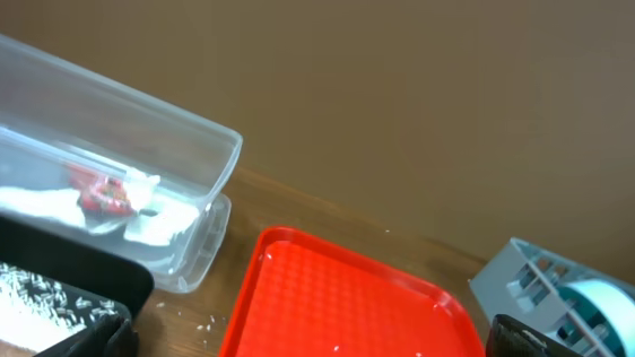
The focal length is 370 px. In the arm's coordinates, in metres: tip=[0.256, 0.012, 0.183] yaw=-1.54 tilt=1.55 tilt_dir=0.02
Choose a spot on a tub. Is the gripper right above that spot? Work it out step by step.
Tub: pixel (176, 147)
Spot straight below the gripper: below the picture
Offset right in the picture ≈ -0.126 m
Offset up in the picture ≈ 0.365 m
Picture right, in the arm's axes = (cos(yaw), sin(yaw)) = (cos(-1.54), sin(-1.54)) = (0.031, -1.000)
Picture up, in the arm's axes = (-sin(yaw), cos(yaw)) = (1.000, 0.031)
Move = offset right * picture right + offset up * picture up = -0.126 * (0.031, -1.000) + 0.365 * (1.000, 0.031) = (0.361, 0.137) m
Goal = tip + move = (0.256, 0.012) + (0.361, 0.137) = (0.617, 0.149) m
Distance to move = sqrt(0.361^2 + 0.137^2) = 0.386 m
Lined up (within 0.02 m)? 0.386 >= 0.02, so no
